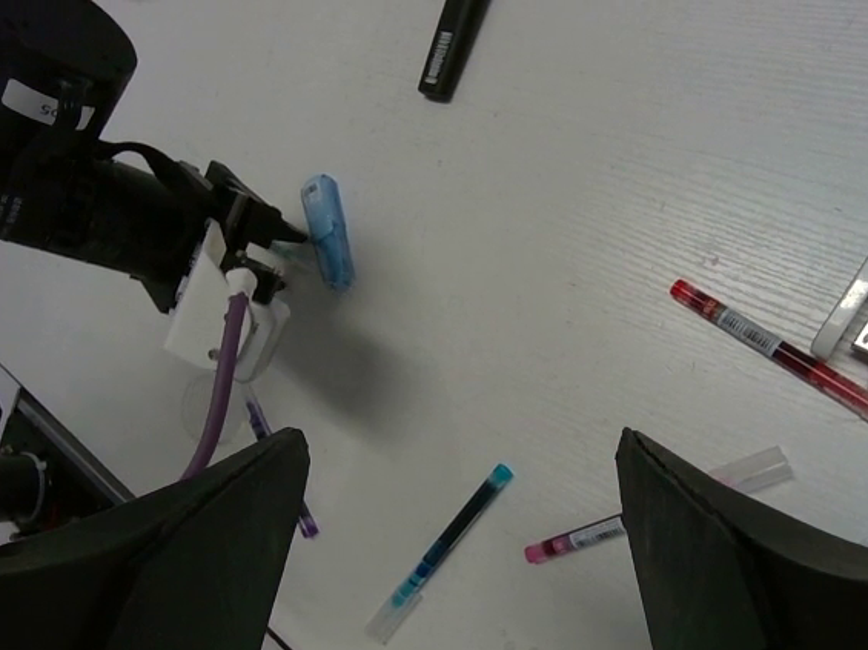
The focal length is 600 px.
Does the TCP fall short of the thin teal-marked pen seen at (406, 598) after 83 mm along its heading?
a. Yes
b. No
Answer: b
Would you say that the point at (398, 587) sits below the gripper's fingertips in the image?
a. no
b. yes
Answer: b
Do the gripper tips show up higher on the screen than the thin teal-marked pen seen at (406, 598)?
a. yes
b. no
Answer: a
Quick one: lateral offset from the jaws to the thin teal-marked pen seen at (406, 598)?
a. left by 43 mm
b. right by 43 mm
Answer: a
